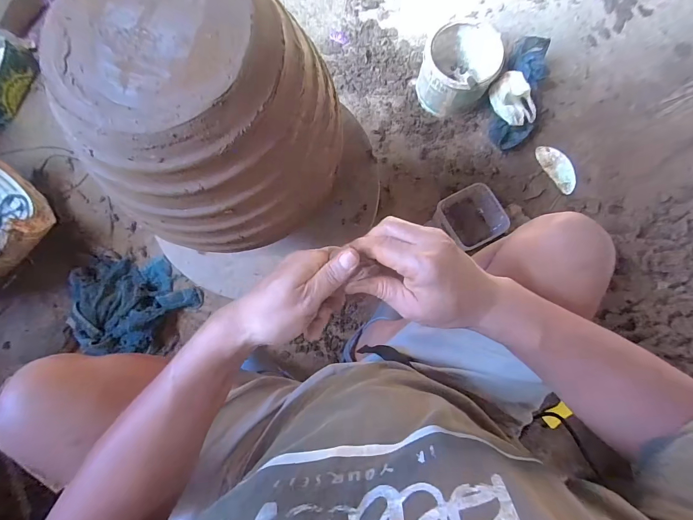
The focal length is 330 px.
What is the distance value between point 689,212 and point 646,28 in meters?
0.537

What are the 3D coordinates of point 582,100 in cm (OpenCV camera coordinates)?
(59.7, -40.3, 83.7)

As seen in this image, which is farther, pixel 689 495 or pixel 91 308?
pixel 91 308

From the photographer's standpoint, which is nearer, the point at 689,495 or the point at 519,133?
the point at 689,495

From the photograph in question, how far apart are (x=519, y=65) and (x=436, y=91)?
0.731ft

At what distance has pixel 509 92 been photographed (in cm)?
75.4

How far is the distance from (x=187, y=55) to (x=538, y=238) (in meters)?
0.442

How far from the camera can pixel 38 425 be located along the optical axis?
1.197 feet

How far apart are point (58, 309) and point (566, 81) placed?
1.413 m

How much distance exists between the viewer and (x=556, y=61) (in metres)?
0.907

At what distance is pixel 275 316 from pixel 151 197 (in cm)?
15.7

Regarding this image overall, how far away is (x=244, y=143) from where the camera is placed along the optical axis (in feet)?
0.902

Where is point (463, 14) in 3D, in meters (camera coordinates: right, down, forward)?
(0.327, -0.684, 0.920)

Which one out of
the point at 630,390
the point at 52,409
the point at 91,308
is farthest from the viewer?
the point at 91,308

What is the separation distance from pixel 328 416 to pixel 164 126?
290 millimetres

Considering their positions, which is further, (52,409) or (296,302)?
(52,409)

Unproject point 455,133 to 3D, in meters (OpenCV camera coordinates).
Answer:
(0.285, -0.332, 0.867)

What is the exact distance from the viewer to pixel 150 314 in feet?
2.562

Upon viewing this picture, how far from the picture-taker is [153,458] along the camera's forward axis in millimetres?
277

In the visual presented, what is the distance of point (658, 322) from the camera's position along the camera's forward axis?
2.214 ft

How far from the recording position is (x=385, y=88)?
2.912ft

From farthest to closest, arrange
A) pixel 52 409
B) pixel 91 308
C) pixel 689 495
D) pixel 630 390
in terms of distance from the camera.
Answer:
1. pixel 91 308
2. pixel 52 409
3. pixel 630 390
4. pixel 689 495

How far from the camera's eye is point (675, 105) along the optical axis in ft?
2.834
